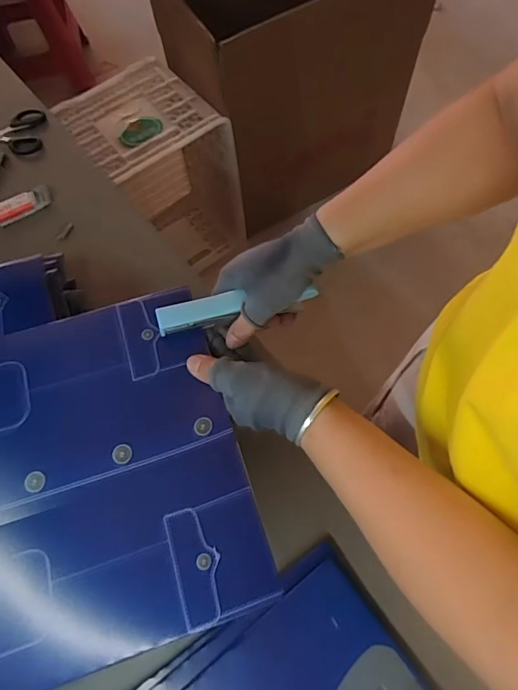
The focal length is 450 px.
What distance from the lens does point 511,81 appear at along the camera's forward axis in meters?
0.315

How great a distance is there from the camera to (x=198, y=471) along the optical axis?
368mm

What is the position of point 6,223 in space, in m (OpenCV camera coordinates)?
(-0.342, -0.165, 0.612)

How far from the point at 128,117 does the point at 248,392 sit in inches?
36.64

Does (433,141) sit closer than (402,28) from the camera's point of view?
Yes

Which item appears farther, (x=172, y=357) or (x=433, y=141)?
(x=172, y=357)

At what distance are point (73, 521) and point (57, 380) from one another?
0.122 meters

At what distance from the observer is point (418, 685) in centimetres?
40.4

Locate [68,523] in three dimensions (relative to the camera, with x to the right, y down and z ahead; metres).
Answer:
(-0.149, 0.139, 0.355)

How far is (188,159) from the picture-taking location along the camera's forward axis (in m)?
1.400

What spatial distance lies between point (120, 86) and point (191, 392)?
3.224ft

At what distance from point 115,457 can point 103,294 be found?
0.911 ft

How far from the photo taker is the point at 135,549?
0.344 metres

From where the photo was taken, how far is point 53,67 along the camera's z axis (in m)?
1.502

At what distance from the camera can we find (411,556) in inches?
11.28

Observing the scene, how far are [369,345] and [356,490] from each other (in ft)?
3.205

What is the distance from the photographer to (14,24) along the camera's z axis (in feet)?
5.623

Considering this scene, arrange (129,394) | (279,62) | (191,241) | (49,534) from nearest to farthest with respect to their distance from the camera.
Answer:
(49,534)
(129,394)
(279,62)
(191,241)

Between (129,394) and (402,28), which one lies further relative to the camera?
(402,28)

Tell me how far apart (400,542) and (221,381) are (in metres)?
0.180

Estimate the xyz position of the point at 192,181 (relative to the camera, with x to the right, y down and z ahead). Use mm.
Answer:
(-217, -534, 1468)

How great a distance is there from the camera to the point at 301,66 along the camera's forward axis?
99.6cm

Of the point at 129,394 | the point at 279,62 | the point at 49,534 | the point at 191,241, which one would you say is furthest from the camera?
the point at 191,241
